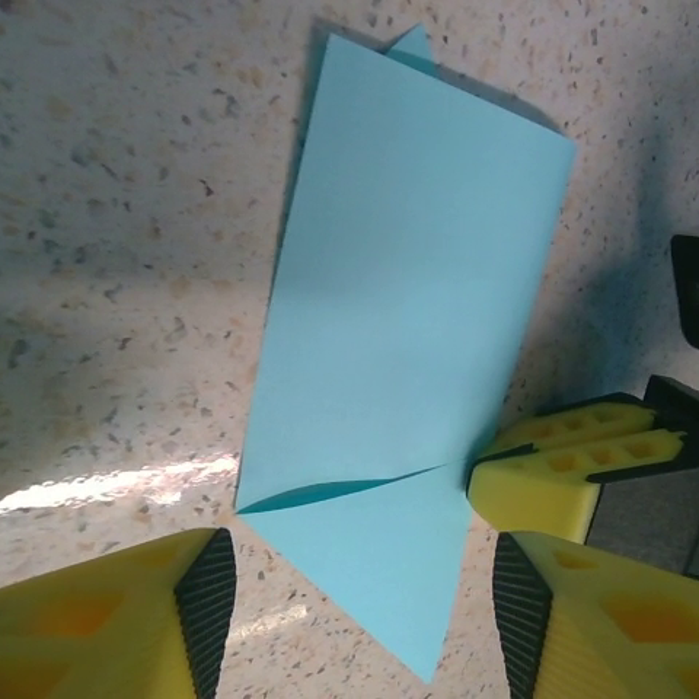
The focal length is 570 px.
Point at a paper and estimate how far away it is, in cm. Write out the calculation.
Pixel: (428, 195)
Edge pixels: (327, 593), (453, 87)
Apparent size = √((453 − 327)² + (593 − 87)²) = 521 px
Actual size ≈ 14.1 cm
Depth = focal length × actual size / apparent size = 570 × 14.1 / 521 = 15.4 cm
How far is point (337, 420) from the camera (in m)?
0.146
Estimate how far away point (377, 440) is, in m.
0.158
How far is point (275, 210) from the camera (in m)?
0.115
